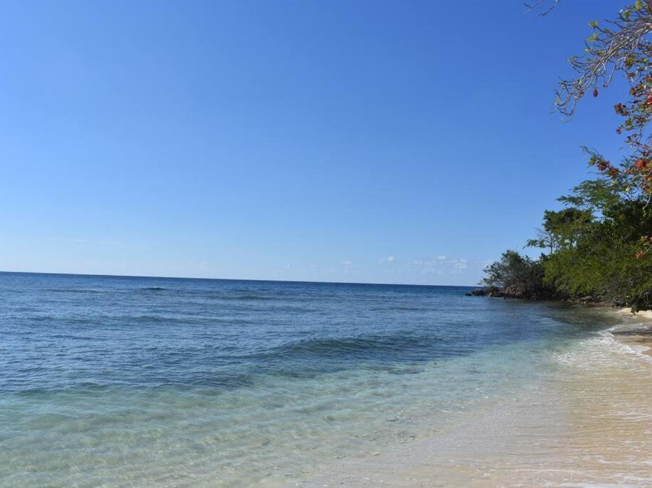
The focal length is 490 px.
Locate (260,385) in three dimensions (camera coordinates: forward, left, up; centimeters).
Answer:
(1084, 144, -313)

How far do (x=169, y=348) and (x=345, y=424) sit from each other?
981cm

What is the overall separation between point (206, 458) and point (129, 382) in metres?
5.25

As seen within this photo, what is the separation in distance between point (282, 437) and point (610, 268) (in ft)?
63.7

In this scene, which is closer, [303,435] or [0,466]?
[0,466]

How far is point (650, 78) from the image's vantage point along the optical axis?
223 inches

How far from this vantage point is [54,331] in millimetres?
19429

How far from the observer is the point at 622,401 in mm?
9148

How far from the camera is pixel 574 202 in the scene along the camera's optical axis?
44.3 meters

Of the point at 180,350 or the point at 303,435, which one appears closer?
the point at 303,435

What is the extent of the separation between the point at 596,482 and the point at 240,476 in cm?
386

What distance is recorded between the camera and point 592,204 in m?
34.7

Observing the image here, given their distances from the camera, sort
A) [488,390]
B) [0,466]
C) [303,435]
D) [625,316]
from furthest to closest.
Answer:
[625,316], [488,390], [303,435], [0,466]

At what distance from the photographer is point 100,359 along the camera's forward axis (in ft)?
44.7

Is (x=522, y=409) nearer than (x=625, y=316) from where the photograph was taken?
Yes

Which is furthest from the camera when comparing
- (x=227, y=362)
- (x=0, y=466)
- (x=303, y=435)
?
(x=227, y=362)

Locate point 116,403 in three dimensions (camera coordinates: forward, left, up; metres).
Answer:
(9.04, 3.88, -2.95)

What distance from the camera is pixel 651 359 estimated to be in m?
14.4

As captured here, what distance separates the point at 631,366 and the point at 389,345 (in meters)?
7.88

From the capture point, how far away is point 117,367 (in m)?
12.5

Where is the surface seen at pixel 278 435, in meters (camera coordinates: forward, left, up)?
(7.35, 0.72, -2.87)

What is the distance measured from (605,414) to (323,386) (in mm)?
5438

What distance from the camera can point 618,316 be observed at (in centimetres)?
3337
